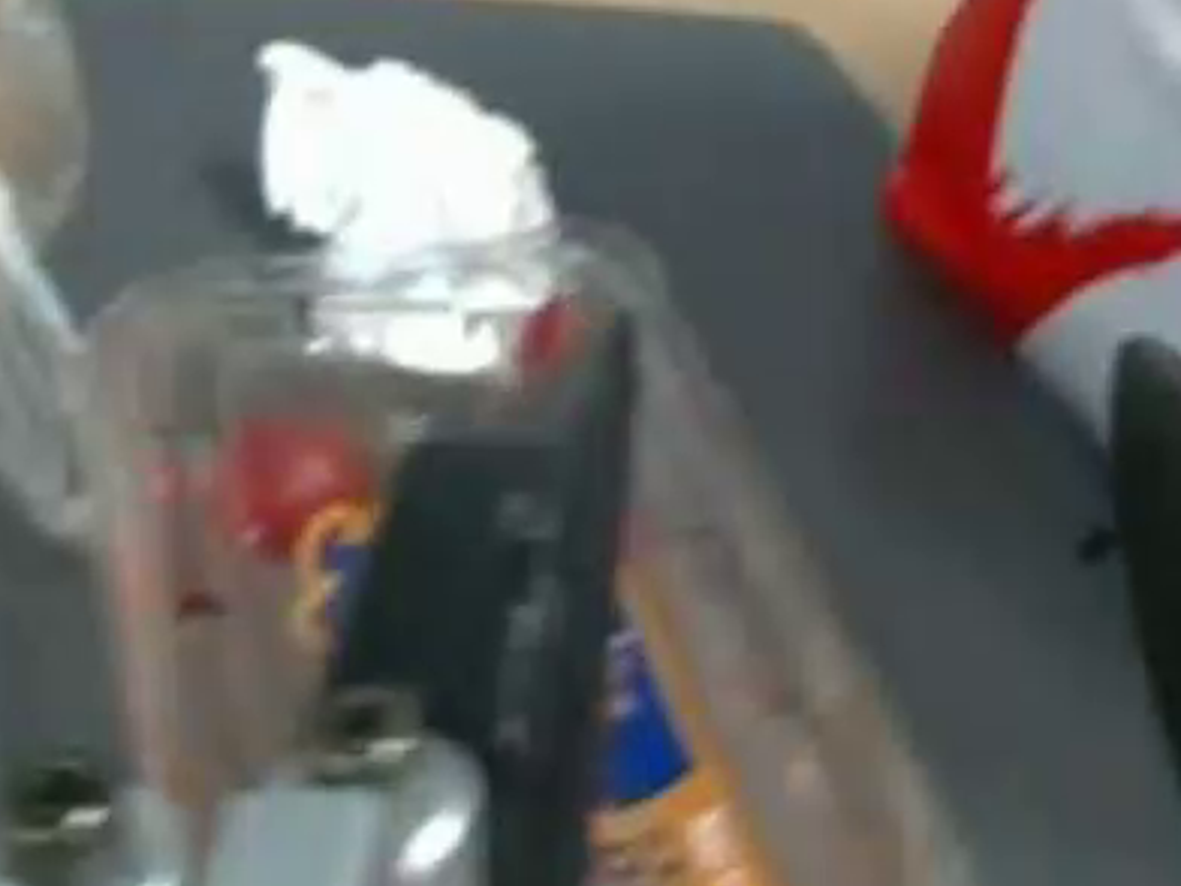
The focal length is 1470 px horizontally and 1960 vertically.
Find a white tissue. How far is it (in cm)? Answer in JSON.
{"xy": [393, 167], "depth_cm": 31.3}
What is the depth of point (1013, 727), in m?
0.301
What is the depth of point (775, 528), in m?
0.319
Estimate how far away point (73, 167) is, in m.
0.292
